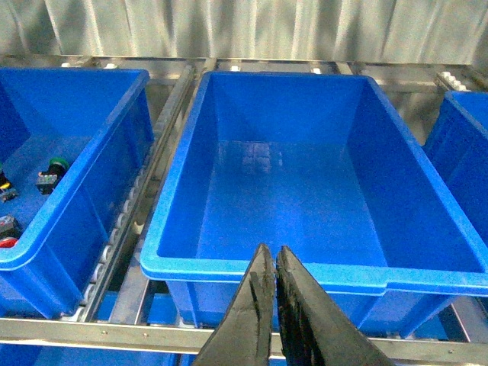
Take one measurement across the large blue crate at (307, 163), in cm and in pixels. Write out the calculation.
Actual span ≈ 35.6 cm
Edges: (161, 194), (461, 210)
Span in pixels = √((461 - 161)² + (210 - 194)²) = 300 px
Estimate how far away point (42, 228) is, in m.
0.321
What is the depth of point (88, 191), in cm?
43.2
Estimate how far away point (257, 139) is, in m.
0.750
